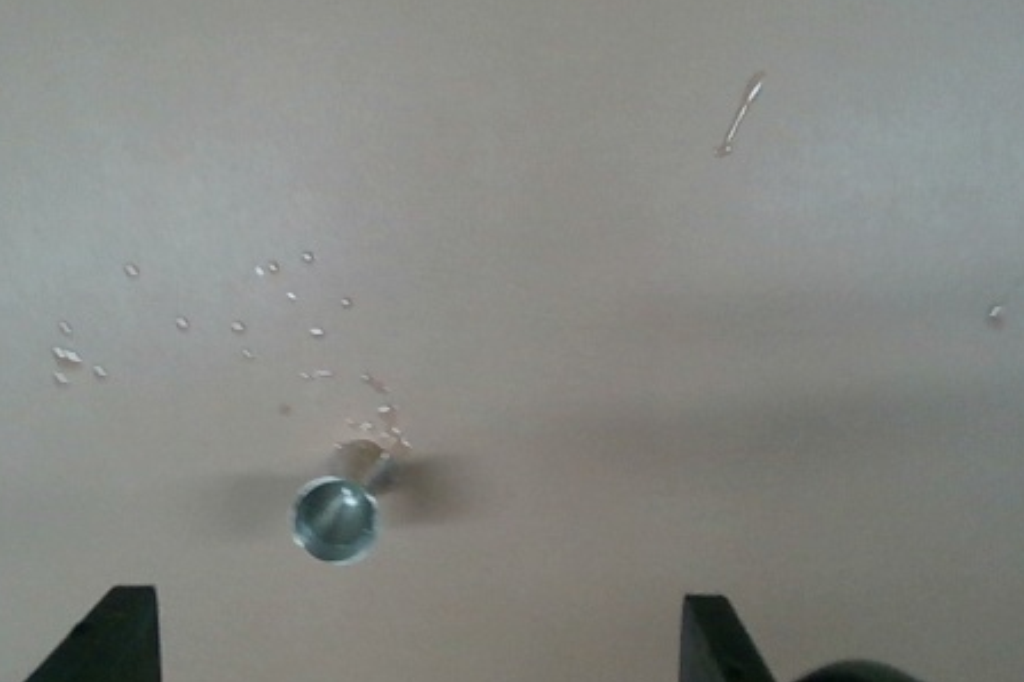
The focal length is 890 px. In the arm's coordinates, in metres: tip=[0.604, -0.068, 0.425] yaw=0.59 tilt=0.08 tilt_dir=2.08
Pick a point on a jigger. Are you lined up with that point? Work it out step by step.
Jigger: pixel (335, 518)
Spot straight below the gripper: (459, 392)
Error right in the picture ≈ -0.071 m
Error up in the picture ≈ -0.062 m
Picture right, in the arm's axes = (cos(yaw), sin(yaw)) = (cos(0.59), sin(0.59)) = (0.831, 0.556)
Picture up, in the arm's axes = (-sin(yaw), cos(yaw)) = (-0.556, 0.831)
Move = error right · picture right + error up · picture up = -0.071 · (0.831, 0.556) + (-0.062) · (-0.556, 0.831) = (-0.025, -0.091) m
New position = tip + move = (0.604, -0.068) + (-0.025, -0.091) = (0.579, -0.159) m
Distance to move = √((-0.025)² + (-0.091)²) = 0.094 m
Lined up (within 0.02 m)? 0.094 ≥ 0.02, so no
